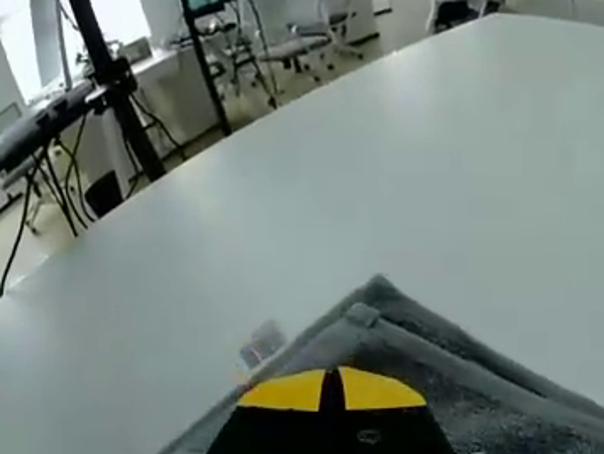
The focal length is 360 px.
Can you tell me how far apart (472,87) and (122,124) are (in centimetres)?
50.8

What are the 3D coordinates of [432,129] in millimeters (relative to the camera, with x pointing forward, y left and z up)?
(281, -110, 82)

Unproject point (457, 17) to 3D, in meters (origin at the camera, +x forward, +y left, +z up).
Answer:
(1.728, -0.924, 1.255)

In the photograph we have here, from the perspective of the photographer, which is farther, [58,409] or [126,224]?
[126,224]

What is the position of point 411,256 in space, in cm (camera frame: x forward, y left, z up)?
(18.4, -5.9, -1.6)

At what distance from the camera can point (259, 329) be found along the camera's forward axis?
0.575ft

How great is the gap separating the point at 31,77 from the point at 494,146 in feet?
14.384

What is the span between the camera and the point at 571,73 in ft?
1.013

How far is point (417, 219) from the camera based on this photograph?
0.204 meters

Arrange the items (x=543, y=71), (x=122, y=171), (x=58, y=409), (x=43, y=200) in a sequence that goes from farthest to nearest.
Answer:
(x=43, y=200), (x=122, y=171), (x=543, y=71), (x=58, y=409)

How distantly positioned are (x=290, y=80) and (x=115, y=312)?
326.7 cm

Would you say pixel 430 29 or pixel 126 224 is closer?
pixel 126 224

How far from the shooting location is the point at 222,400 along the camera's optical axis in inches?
5.82

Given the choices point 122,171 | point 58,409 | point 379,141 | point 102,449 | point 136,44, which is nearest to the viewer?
point 102,449

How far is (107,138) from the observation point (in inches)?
66.63

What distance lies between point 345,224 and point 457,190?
7.6 centimetres

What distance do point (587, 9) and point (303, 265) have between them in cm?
245.5

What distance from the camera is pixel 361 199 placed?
235 millimetres

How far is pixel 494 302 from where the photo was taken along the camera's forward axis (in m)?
0.146

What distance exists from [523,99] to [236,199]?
0.288 metres

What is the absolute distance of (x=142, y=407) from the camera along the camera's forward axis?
0.501 feet

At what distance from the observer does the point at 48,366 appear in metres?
0.188

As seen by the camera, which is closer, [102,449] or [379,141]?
[102,449]
